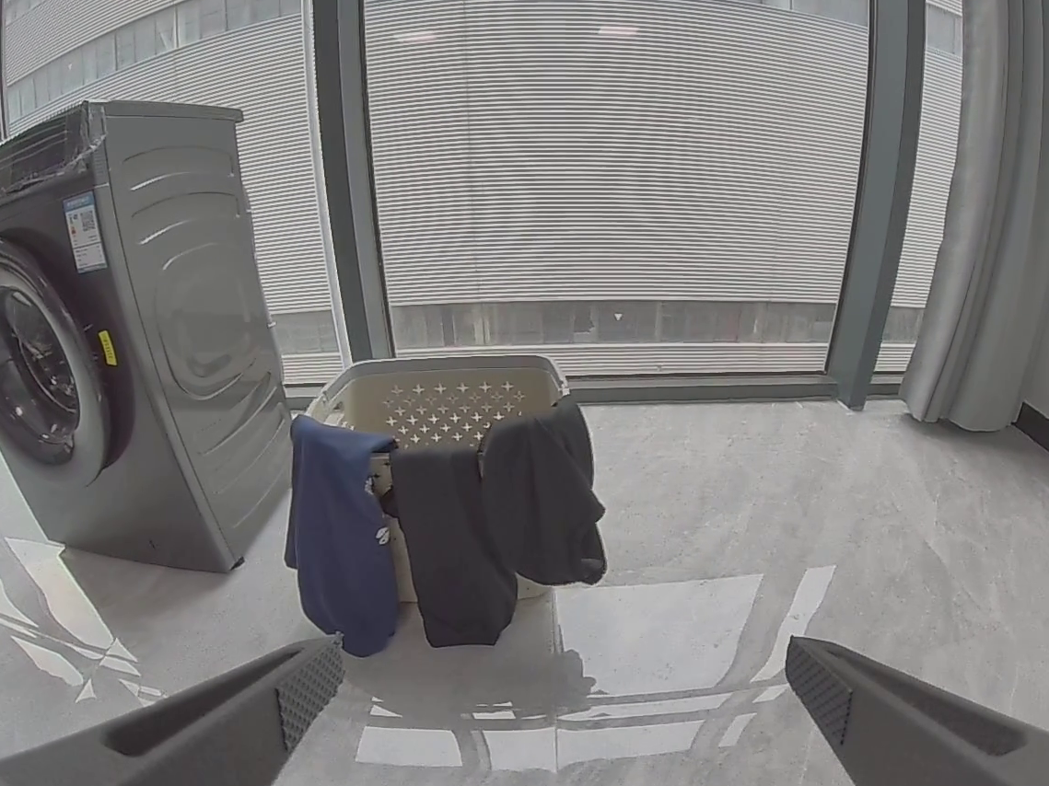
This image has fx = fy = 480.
Question: How much is the width of the black garment seen at 541,502? (in cm) Round it.
Answer: 14 cm.

Question: Compute the depth of the blue garment seen at 339,551 in camera coordinates. (in cm) Round it.
Answer: 60 cm.

Question: Can you see whether the basket seen at 413,399 or the black garment seen at 541,502 is farther from the camera?
Answer: The basket.

